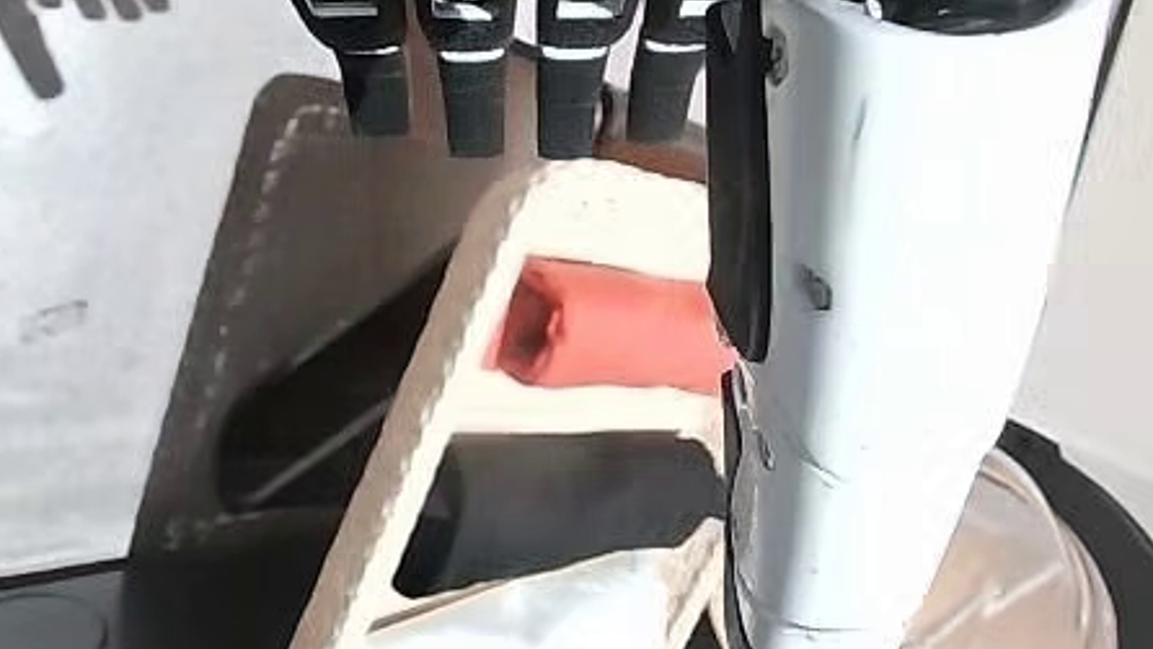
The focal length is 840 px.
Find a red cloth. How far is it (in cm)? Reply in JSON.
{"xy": [580, 324], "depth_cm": 42.4}
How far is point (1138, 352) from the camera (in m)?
1.65
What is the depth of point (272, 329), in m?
0.74
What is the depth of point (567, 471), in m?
0.51
